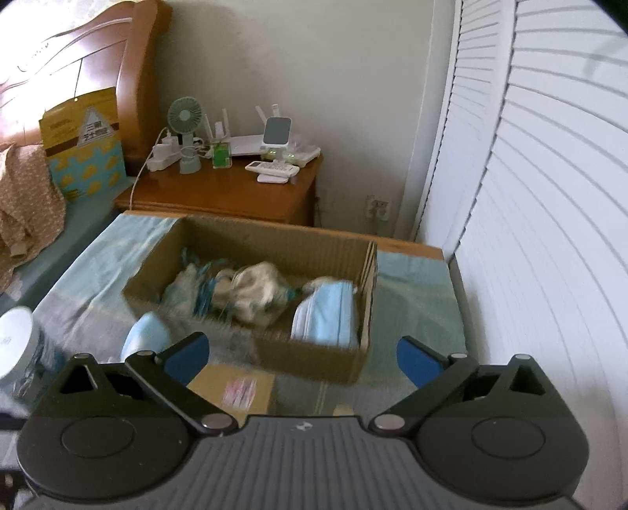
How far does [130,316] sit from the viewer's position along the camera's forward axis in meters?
0.300

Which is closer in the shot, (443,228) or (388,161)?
(443,228)

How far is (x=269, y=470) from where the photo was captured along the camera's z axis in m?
0.040

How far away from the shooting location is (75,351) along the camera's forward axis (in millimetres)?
255

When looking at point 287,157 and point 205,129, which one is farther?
point 205,129

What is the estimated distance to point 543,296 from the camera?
182mm

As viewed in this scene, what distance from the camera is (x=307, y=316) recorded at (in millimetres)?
262

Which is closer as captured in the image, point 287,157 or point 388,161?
point 287,157

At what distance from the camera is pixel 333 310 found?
0.856 ft

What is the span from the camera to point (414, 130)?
2.457 feet

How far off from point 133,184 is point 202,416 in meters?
0.822

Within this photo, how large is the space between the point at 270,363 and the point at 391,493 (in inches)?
8.67

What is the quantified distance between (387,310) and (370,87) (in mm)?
689

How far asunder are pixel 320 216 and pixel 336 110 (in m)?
0.381

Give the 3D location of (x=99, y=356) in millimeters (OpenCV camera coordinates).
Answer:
(-226, 96, 256)

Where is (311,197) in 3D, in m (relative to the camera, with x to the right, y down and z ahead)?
(0.022, -0.217, 0.866)

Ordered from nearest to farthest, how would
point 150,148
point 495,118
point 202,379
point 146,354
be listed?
point 146,354 → point 202,379 → point 495,118 → point 150,148

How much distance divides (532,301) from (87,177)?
99.6 cm

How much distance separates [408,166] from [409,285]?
0.620m

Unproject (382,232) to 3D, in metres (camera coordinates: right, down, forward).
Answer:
(0.274, -0.132, 1.004)

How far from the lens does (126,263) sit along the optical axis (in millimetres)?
367

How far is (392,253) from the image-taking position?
0.390 meters

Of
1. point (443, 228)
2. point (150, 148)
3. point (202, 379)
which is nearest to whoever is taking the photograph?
point (202, 379)
